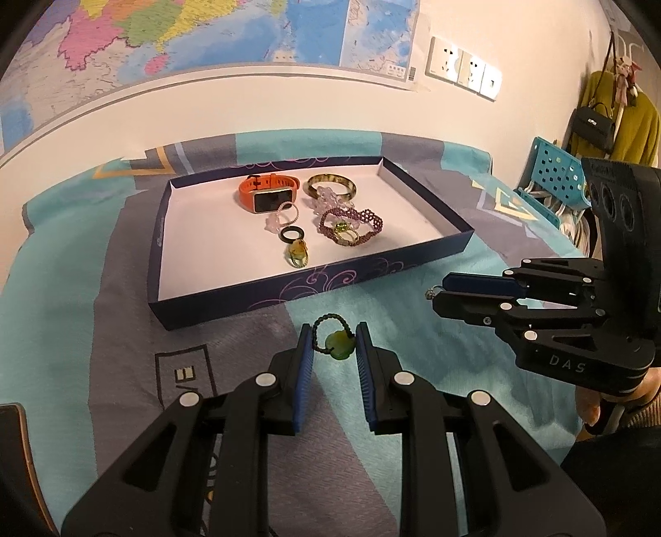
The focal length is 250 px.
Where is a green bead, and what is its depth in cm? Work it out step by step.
Location: (341, 345)
Endpoints: (331, 357), (347, 333)
Apparent span = sqrt((347 - 331)^2 + (357 - 333)^2) = 29 px
True span ≈ 1.4 cm
Distance from the camera = focal length * true span / apparent span = 250 * 1.4 / 29 = 12.1 cm
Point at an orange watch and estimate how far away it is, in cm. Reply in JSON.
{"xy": [260, 193], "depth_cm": 23.8}
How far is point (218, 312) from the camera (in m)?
0.159
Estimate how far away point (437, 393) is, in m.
0.069
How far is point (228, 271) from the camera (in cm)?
19.4
